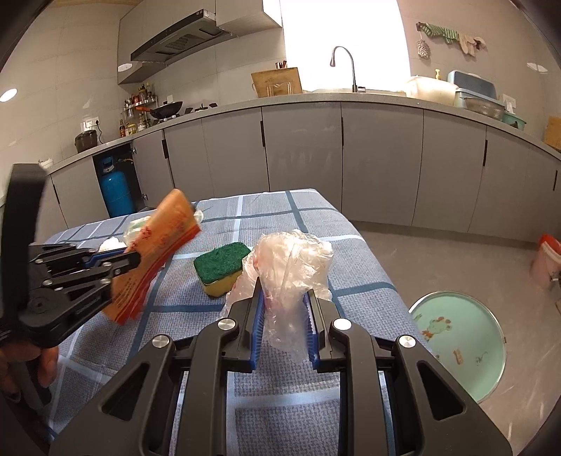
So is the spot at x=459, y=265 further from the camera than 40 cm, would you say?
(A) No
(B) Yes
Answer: (B) Yes
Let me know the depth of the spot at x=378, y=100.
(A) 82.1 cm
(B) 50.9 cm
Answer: (A) 82.1 cm
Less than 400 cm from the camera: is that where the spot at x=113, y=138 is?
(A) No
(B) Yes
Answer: (B) Yes
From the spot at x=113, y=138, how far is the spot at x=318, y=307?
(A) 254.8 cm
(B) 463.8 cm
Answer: (A) 254.8 cm
